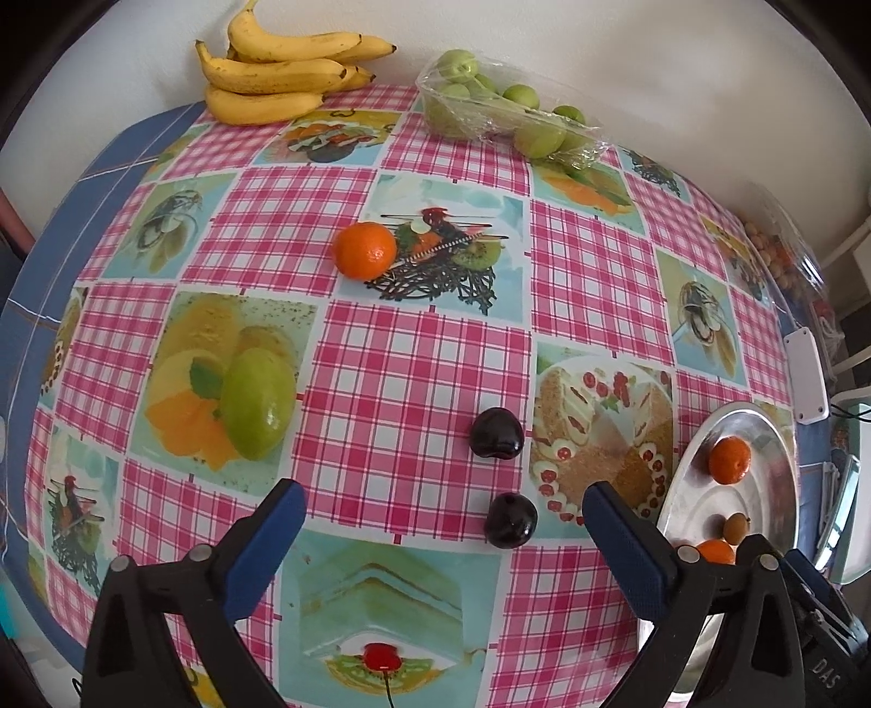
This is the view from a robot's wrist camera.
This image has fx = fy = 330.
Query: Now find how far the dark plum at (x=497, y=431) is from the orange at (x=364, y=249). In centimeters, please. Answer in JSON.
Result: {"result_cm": 11.8}
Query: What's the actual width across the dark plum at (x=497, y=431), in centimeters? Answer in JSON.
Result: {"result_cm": 2.7}
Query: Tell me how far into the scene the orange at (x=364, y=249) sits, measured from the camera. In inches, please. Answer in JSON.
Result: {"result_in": 6.6}
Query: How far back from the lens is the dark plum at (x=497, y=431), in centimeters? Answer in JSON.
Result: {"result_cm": 15.8}
